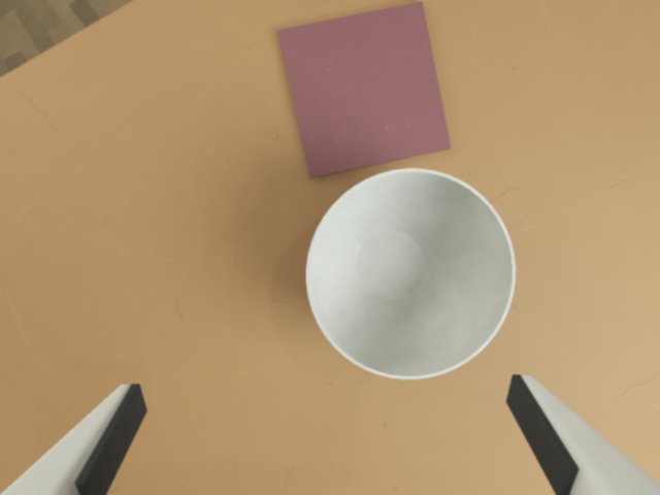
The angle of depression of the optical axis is 86°.
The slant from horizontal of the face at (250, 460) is 0°.
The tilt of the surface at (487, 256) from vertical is 16°.
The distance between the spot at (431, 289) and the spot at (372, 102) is 100 mm.
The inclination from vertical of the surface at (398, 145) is 90°.
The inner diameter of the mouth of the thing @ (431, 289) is 84 mm.
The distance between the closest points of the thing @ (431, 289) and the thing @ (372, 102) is 22 mm.
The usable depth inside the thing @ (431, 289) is 44 mm.
